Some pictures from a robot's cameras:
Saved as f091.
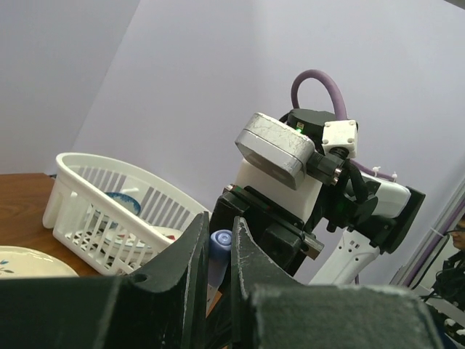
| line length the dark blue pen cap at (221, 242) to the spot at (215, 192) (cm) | 71.3 |
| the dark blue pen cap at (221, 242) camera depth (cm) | 11.8 |
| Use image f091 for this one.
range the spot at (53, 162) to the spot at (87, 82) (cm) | 28.4 |
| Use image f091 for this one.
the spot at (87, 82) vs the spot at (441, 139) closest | spot at (441, 139) |
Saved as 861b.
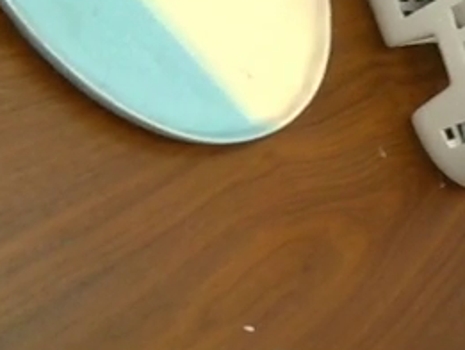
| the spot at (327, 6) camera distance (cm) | 41.9 |
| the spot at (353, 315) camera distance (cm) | 38.4 |
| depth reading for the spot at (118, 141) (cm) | 32.4 |
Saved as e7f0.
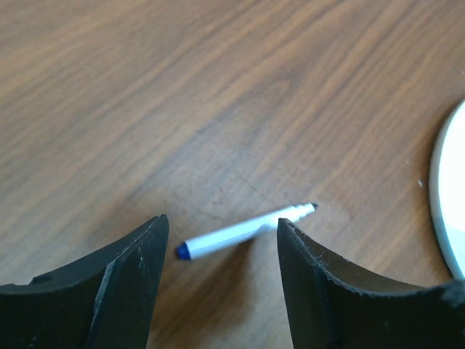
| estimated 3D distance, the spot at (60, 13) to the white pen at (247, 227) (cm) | 15.8 |
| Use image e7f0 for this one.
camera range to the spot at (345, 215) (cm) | 18.2 |
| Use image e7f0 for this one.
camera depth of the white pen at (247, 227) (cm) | 16.1 |
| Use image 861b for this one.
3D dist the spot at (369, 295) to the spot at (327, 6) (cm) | 17.1 |
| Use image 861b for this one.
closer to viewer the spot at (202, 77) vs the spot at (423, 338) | spot at (202, 77) |
